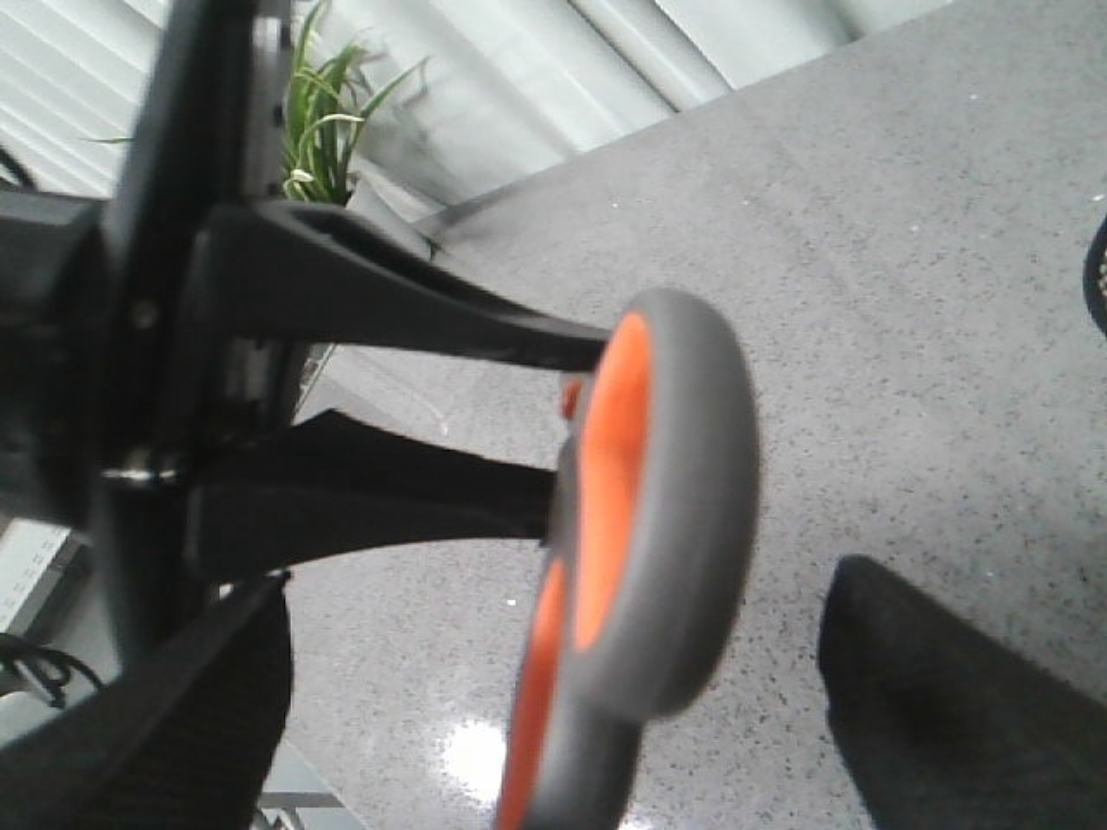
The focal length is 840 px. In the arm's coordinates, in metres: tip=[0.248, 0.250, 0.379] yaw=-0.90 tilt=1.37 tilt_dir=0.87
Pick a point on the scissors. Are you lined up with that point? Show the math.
Scissors: pixel (654, 491)
Going straight down, the gripper lands at: (564, 627)
Offset right in the picture: about 0.036 m
Offset up in the picture: about -0.019 m (measured in the arm's xy plane; from this camera angle, the point appears above the landing spot)
Picture right, in the arm's axes = (cos(yaw), sin(yaw)) = (cos(-0.90), sin(-0.90)) = (0.622, -0.783)
Picture up, in the arm's axes = (-sin(yaw), cos(yaw)) = (0.783, 0.622)
Move = offset right * picture right + offset up * picture up = 0.036 * (0.622, -0.783) + (-0.019) * (0.783, 0.622) = (0.008, -0.040) m
Target = tip + move = (0.248, 0.250) + (0.008, -0.040) = (0.256, 0.210) m
Distance to move = sqrt(0.008^2 + (-0.040)^2) = 0.041 m
Lined up (within 0.02 m)? 0.041 >= 0.02, so no
